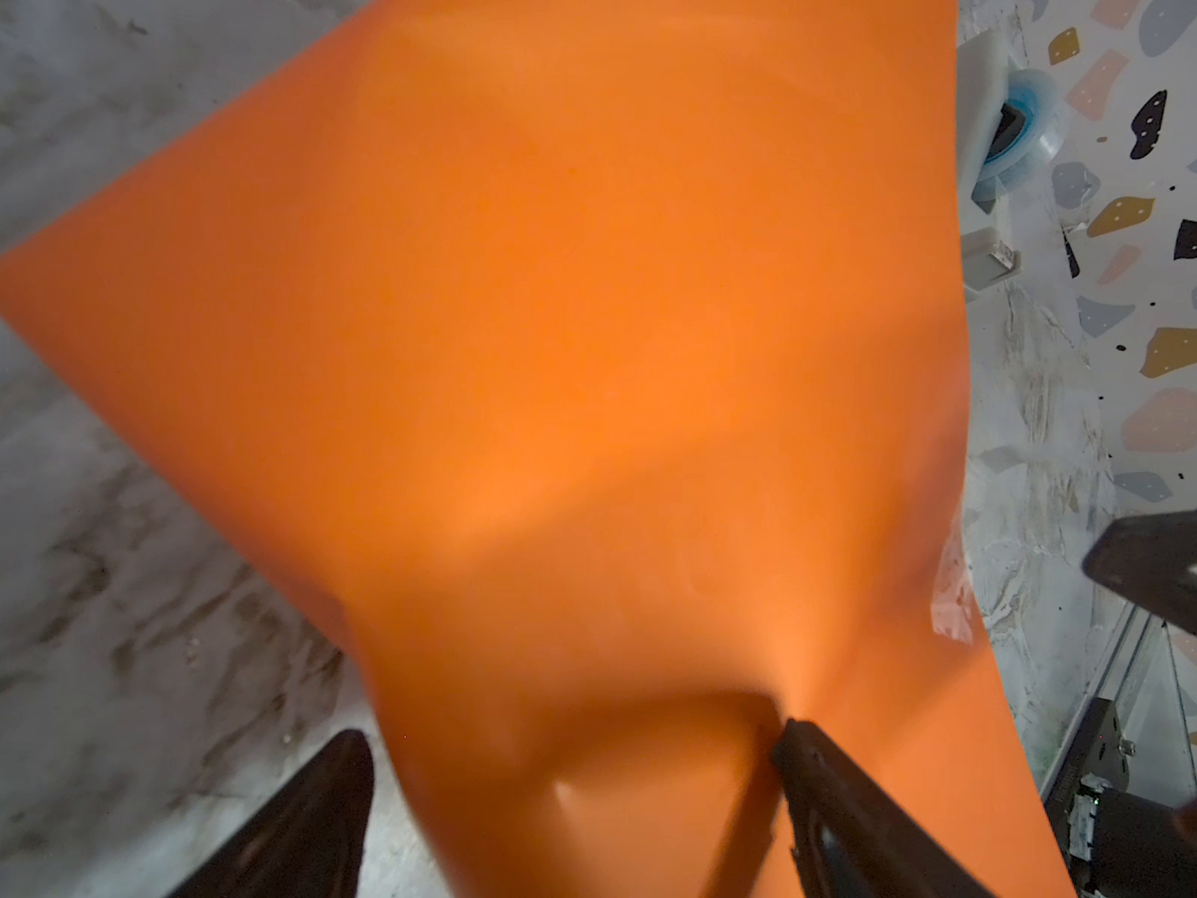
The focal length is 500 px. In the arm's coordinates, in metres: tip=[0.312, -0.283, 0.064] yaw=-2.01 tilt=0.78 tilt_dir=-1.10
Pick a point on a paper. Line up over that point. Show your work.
Paper: at (569, 349)
Where the gripper would land: (578, 752)
Gap right in the image ≈ -0.015 m
Gap up in the image ≈ 0.064 m
Image right, in the arm's axes = (cos(yaw), sin(yaw)) = (cos(-2.01), sin(-2.01)) = (-0.425, -0.905)
Image up, in the arm's axes = (-sin(yaw), cos(yaw)) = (0.905, -0.425)
Move = gap right × image right + gap up × image up = -0.015 × (-0.425, -0.905) + 0.064 × (0.905, -0.425) = (0.064, -0.014) m
Goal = tip + move = (0.312, -0.283) + (0.064, -0.014) = (0.376, -0.297) m
Length of the move = √(0.064² + (-0.014)²) = 0.066 m
Lined up already (within 0.02 m)? 0.066 ≥ 0.02, so no
